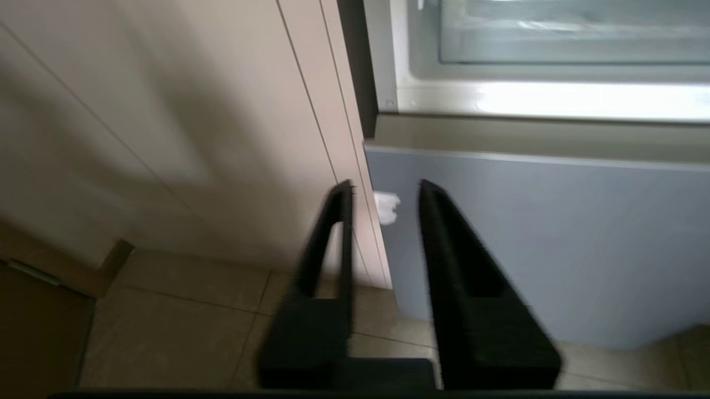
**Question:** Which one is closer to the lens, the fridge drawer at (555, 41) or the point at (244, 319), in this image? Reply in plain English.
**Answer:** In this photo, of the fridge drawer at (555, 41) and the point at (244, 319), the one closer to the camera is the fridge drawer at (555, 41).

**Question:** Where along the depth axis is the point at (184, 143), counting from the camera in m? Reply in plain English.
**Answer:** The point at (184, 143) appears at a camera distance of 0.691 meters.

**Question:** The point at (543, 36) or the point at (194, 16): which one is nearer the camera? Reply in plain English.
**Answer:** In the comparison between the point at (543, 36) and the point at (194, 16), the closer to the camera is the point at (543, 36).

**Question:** I'd like the distance from the camera to the point at (20, 159). I need it in m. Reply in plain English.
**Answer:** The point at (20, 159) is at a depth of 0.910 meters.

**Question:** Depth estimate for the point at (51, 157), please. I need it in m. Reply in plain English.
**Answer:** The point at (51, 157) lies at roughly 0.859 meters from the camera.

